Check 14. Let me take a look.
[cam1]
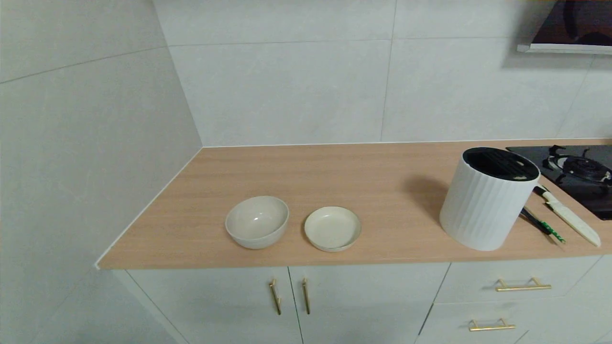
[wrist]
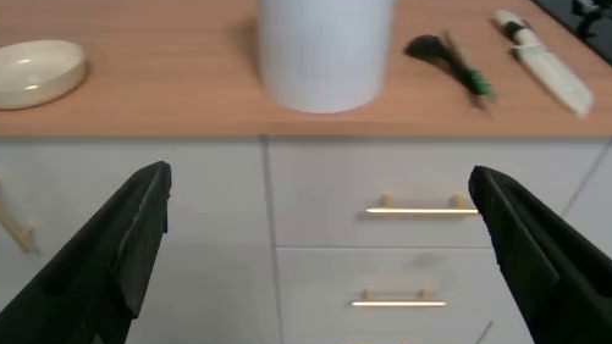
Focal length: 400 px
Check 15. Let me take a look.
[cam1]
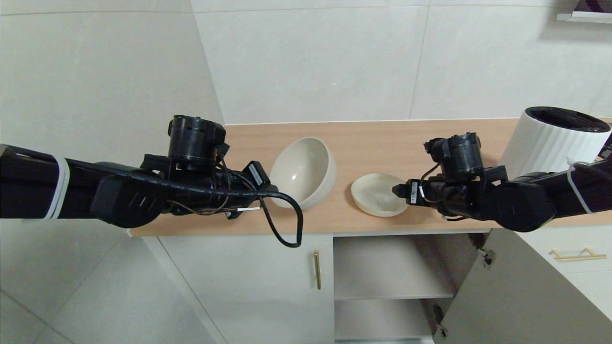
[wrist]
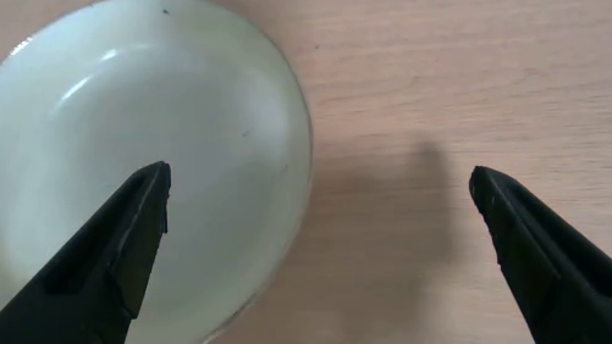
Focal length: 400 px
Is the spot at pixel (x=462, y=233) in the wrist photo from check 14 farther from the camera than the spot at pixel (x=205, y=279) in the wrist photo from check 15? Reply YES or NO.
YES.
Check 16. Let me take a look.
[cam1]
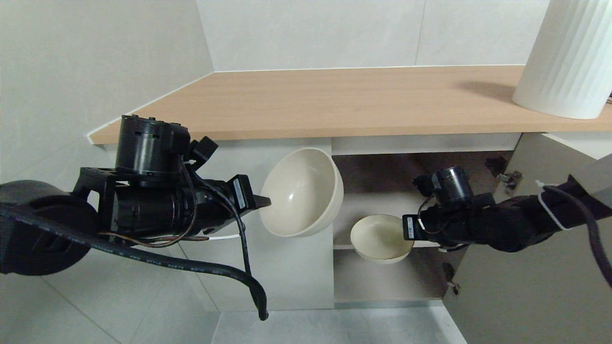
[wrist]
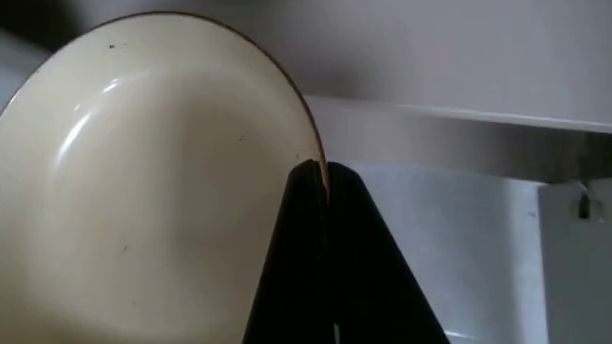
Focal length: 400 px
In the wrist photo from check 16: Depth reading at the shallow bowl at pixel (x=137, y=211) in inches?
6.3 inches.
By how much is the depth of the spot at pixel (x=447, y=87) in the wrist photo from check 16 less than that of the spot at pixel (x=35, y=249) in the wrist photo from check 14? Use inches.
14.8 inches.
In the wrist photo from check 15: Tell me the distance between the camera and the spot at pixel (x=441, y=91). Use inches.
6.4 inches.
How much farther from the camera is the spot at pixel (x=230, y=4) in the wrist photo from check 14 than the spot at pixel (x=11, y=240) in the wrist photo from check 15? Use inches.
16.7 inches.
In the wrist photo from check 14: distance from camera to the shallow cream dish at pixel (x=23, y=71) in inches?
18.7 inches.
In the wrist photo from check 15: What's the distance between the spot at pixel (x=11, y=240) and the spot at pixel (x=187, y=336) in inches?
3.3 inches.
